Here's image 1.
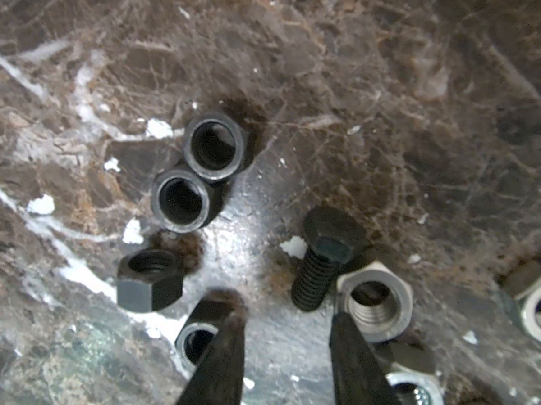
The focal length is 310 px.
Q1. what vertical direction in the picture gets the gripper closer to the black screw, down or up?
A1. Up.

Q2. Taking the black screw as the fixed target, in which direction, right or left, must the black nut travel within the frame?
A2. Right.

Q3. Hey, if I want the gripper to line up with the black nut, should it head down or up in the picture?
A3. Up.

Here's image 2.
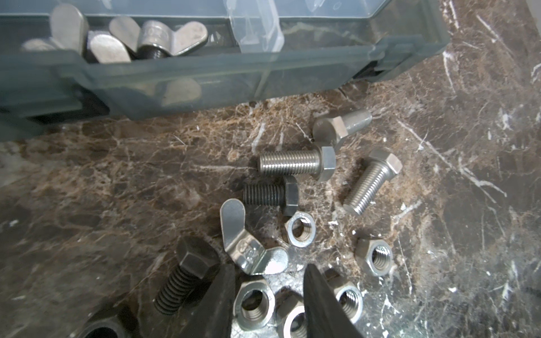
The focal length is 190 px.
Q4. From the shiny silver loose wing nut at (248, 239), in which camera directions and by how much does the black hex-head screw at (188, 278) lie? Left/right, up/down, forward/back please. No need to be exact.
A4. 30 millimetres left, 14 millimetres down, 13 millimetres back.

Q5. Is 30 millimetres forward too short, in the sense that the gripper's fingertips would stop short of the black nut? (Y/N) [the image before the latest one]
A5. N.

